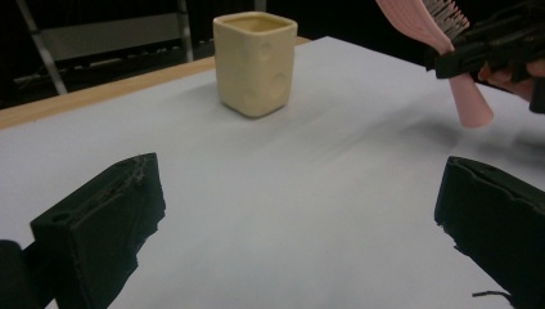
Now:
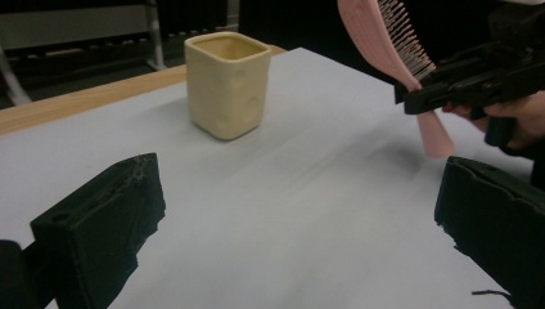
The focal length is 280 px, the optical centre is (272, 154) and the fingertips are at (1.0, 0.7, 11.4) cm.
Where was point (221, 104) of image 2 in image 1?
[249, 79]
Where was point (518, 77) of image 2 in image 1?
out of view
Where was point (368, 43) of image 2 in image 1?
[396, 6]
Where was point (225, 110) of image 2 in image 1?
[252, 84]
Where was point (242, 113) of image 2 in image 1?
[269, 89]
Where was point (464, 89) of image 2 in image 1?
[503, 46]
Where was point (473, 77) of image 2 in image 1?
[513, 34]
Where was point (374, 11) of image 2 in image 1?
out of view
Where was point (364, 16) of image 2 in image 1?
out of view
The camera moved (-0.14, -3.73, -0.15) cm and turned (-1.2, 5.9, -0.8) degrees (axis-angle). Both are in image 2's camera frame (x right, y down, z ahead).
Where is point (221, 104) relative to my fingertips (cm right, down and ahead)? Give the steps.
Same point in image 1: (249, 79)
Lens distortion: small
Corrected for the turn = (249, 79) rotated by (1.2, -5.9, 0.8) degrees = (221, 71)
Shift in y = 71 − 104 = -33 px
Pixels from centre = 71 − 154 = -83 px
Depth = (focal length × move down − pixels from centre × move ahead) / shift = (280 × (-3.73) − (-83) × (-0.15)) / (-33) = (-1044.4 − 12.45) / (-33) = -1056.85 / (-33) = 32.0 cm
Right of the camera = (x − centre x) × depth / focal length = (221 − 272) × 32.0 / 280 = -5.8 cm
Down from the camera = (y − centre y) × depth / focal length = (104 − 154) × 32.0 / 280 = -5.7 cm
From the fingertips = (right, down, depth) − fingertips = (-5.8, -5.7, 32.0) − (1.0, 0.7, 11.4) = (-6.8, -6.4, 20.6) cm
Would closing now pinch that exact spot? no
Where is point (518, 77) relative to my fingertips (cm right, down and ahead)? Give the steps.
Same point in image 1: out of view, so can't triangulate
Depth by eye ≈ 24.3 cm
Right of the camera ≈ 21.6 cm
Down from the camera ≈ -6.7 cm
From the fingertips = (right, down, depth) − fingertips = (21.6, -6.7, 24.3) − (1.0, 0.7, 11.4) = (20.6, -7.4, 12.9) cm
Would closing now pinch that exact spot? no
